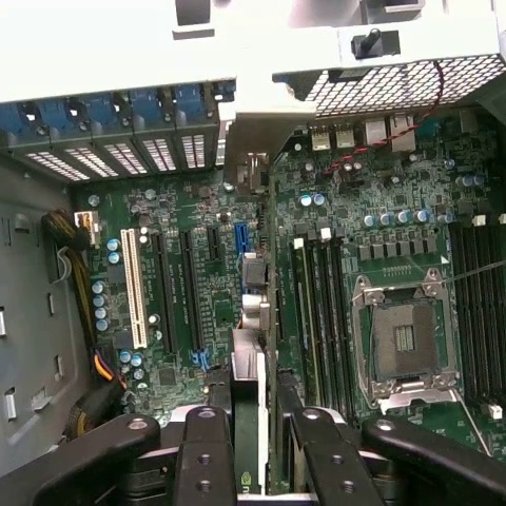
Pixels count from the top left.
the CPU socket @ (403, 336) camera depth (centimeters) ... 31.5
the CPU socket @ (403, 336) width (real) (centimeters) ... 7.7
